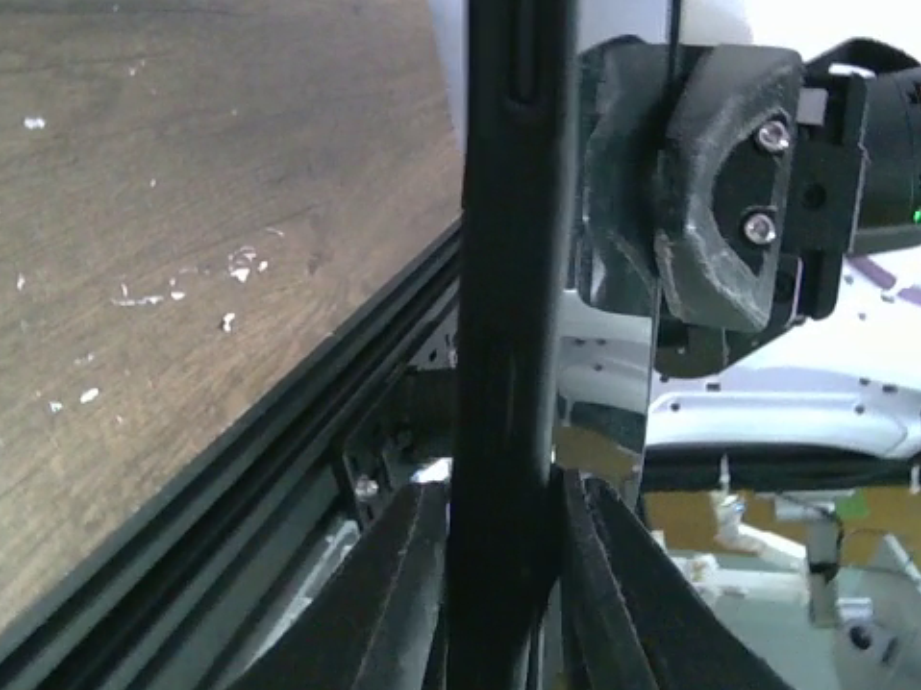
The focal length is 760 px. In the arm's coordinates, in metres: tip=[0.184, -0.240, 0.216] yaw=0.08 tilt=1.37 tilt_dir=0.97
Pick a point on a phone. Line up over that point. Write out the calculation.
Phone: at (510, 166)
Going straight down, the gripper lands: left of the picture
Offset right in the picture ~ -0.037 m, ignoring height (the point only appears right of the landing spot because of the viewpoint)
Offset up in the picture ~ 0.029 m
Picture right, in the arm's axes = (cos(yaw), sin(yaw)) = (cos(0.08), sin(0.08)) = (0.997, 0.080)
Picture up, in the arm's axes = (-sin(yaw), cos(yaw)) = (-0.080, 0.997)
Move = offset right * picture right + offset up * picture up = -0.037 * (0.997, 0.080) + 0.029 * (-0.080, 0.997) = (-0.039, 0.026) m
New position = tip + move = (0.184, -0.240) + (-0.039, 0.026) = (0.145, -0.214) m
Length of the move = sqrt((-0.039)**2 + 0.026**2) = 0.047 m
Lined up before moving (within 0.02 m)? 0.047 >= 0.02, so no
